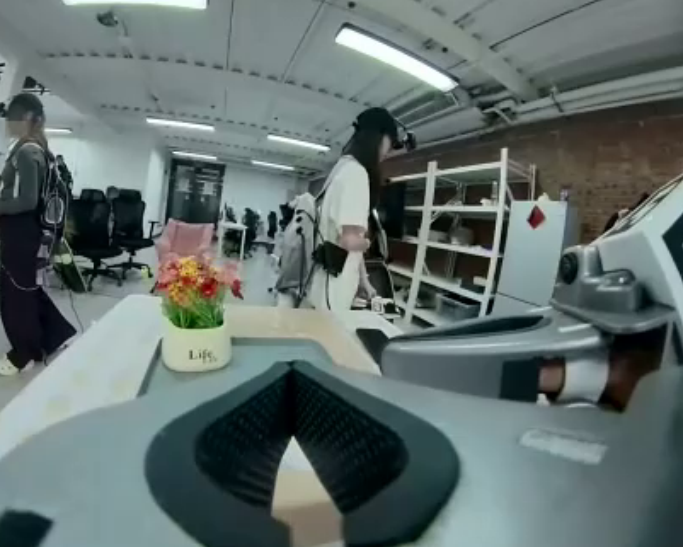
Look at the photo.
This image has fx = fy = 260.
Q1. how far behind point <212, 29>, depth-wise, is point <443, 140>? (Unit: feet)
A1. 6.2 ft

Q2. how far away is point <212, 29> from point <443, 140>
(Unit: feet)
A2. 11.1 ft

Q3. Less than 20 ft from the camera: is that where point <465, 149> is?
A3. yes

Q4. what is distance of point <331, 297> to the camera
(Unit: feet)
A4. 3.3 ft

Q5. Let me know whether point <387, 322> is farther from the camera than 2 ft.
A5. yes

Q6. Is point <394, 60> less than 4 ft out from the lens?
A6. no

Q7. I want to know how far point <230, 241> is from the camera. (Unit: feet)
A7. 17.6 ft

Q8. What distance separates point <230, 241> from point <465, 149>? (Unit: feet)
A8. 15.9 ft

